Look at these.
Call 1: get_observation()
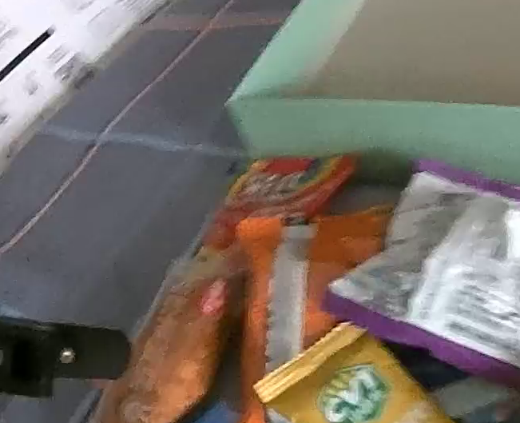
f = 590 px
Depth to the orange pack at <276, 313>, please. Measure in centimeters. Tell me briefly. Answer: About 25.5 centimetres.
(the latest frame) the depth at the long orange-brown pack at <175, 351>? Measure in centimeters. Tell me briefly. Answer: Maybe 26.4 centimetres.
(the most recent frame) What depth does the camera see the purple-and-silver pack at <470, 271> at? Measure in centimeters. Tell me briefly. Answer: Around 20.9 centimetres.
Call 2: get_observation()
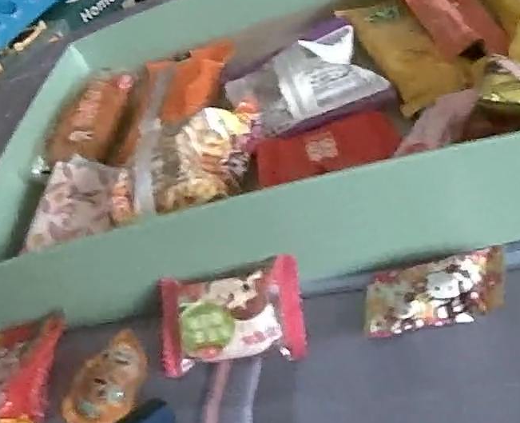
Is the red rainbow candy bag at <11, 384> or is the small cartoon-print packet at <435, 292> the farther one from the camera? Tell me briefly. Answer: I'd go with the red rainbow candy bag.
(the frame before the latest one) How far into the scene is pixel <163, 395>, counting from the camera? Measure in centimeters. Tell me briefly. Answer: 25.0 centimetres.
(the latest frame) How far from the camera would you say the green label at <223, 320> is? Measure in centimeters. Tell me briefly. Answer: I'd estimate 24.6 centimetres.
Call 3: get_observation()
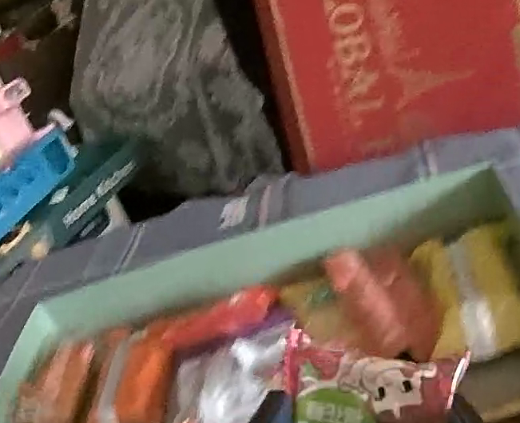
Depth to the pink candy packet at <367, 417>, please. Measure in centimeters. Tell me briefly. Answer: The depth is 13.2 centimetres.
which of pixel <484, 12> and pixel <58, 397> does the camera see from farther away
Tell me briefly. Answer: Pixel <484, 12> is further.
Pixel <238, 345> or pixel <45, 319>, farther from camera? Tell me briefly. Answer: I'd go with pixel <45, 319>.
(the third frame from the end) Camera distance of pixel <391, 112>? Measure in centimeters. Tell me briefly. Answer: I'd say 29.4 centimetres.
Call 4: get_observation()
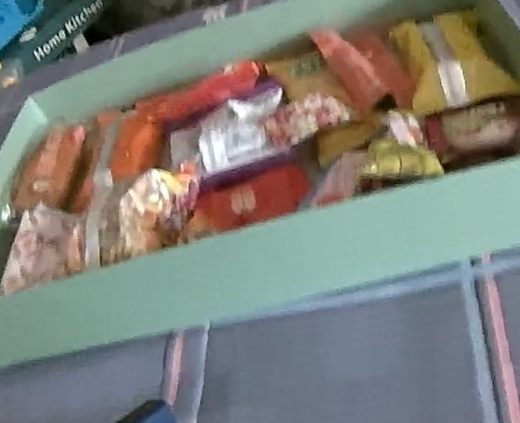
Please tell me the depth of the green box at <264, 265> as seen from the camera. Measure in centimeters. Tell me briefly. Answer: Roughly 28.7 centimetres.
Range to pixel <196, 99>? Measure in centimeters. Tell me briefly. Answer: That's 43.0 centimetres.
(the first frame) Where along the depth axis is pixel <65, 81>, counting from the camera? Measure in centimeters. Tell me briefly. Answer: It's about 63.3 centimetres away.
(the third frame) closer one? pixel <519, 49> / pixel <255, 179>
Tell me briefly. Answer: The closer one is pixel <519, 49>.
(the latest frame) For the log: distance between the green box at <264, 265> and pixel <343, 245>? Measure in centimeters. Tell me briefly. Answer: It's about 3.9 centimetres.
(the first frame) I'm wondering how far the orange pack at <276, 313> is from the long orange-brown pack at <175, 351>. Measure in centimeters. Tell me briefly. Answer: Estimated: 5.1 centimetres.
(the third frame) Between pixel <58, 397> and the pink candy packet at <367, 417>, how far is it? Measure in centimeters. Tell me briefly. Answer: My estimate is 32.8 centimetres.
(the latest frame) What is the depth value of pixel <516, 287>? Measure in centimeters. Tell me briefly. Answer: Roughly 26.3 centimetres from the viewpoint.
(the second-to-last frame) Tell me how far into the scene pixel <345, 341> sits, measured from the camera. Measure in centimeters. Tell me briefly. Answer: The depth is 35.1 centimetres.
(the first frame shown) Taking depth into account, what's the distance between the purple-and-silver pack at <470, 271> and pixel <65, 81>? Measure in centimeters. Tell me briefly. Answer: Around 54.5 centimetres, point to point.
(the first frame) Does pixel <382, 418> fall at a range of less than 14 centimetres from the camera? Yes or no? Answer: No
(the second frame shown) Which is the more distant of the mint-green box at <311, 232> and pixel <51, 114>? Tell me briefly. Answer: That would be pixel <51, 114>.
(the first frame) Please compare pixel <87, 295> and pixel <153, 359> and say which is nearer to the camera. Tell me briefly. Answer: Should be pixel <153, 359>.
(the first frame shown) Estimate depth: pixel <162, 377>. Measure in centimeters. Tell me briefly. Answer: Pixel <162, 377> sits about 25.5 centimetres away.
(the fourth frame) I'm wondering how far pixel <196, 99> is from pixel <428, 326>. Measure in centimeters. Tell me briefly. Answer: 24.6 centimetres
